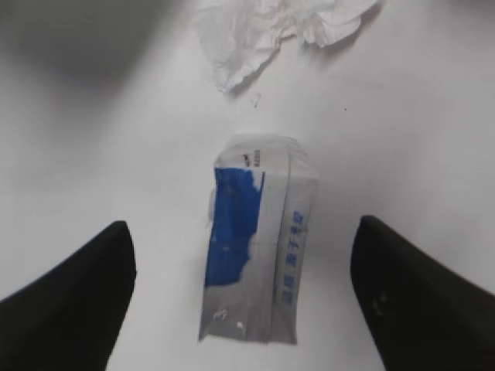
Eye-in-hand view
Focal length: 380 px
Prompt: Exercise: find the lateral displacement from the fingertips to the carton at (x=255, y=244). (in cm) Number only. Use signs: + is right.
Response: 0.4

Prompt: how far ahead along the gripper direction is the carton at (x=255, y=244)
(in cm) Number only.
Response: 1.2

